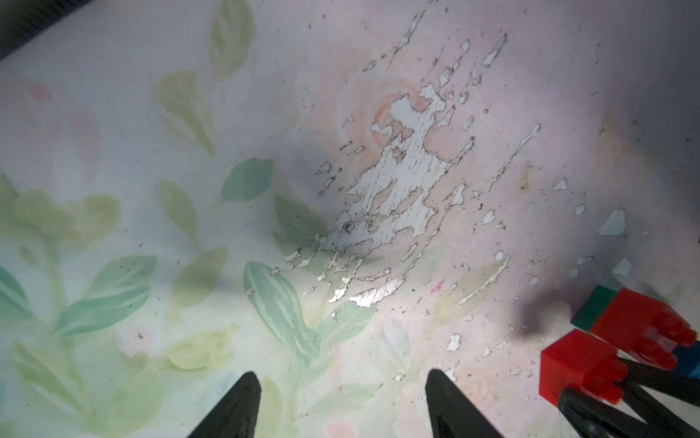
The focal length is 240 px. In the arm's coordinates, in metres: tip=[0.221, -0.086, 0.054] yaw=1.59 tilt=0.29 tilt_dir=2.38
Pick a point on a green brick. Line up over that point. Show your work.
Green brick: pixel (601, 298)
Where the gripper would land: (326, 311)
Gap right in the image ≈ 0.188 m
Gap up in the image ≈ -0.011 m (as if seen from straight overhead; perspective puts the point's pixel above the landing spot)
Image right, in the arm's axes = (cos(yaw), sin(yaw)) = (cos(1.59), sin(1.59)) = (-0.019, 1.000)
Image up, in the arm's axes = (-sin(yaw), cos(yaw)) = (-1.000, -0.019)
Move = gap right * image right + gap up * image up = 0.188 * (-0.019, 1.000) + (-0.011) * (-1.000, -0.019) = (0.007, 0.188) m
Target = tip + move = (0.221, -0.086) + (0.007, 0.188) = (0.228, 0.102) m
Length of the move = sqrt(0.007^2 + 0.188^2) = 0.188 m
Already lined up (within 0.02 m)? 0.188 >= 0.02, so no
